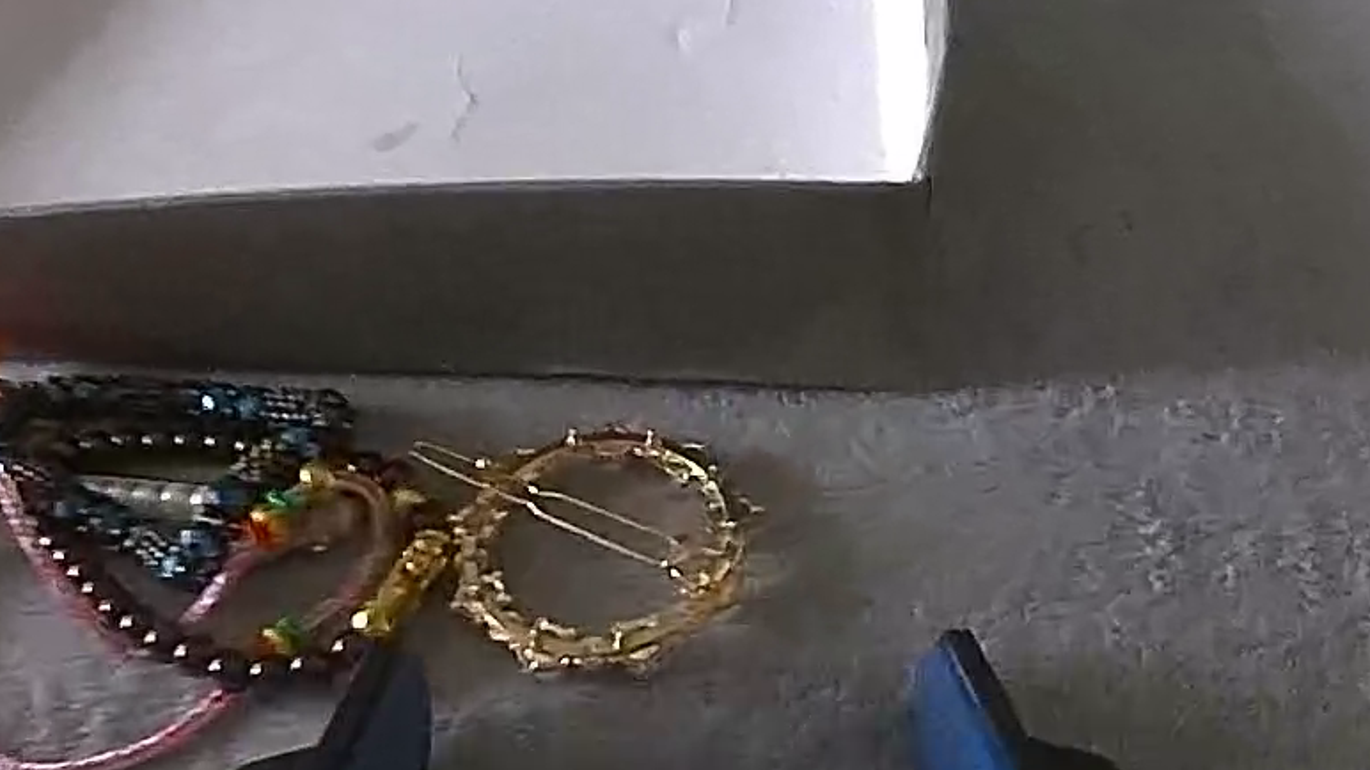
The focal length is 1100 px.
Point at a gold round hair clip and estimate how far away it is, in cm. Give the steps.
Position in the image: (513, 485)
Edges: (460, 562), (747, 538)
Size in the image = √((747 − 460)² + (562 − 538)²) = 288 px
True size ≈ 3.7 cm
Distance from the camera = focal length × true size ÷ size in the image = 1100 × 3.7 ÷ 288 = 14.1 cm
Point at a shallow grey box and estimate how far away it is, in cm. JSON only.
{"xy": [563, 68], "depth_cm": 21.6}
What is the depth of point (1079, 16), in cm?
21.9
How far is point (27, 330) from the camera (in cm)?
16.8
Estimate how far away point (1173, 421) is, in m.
0.144
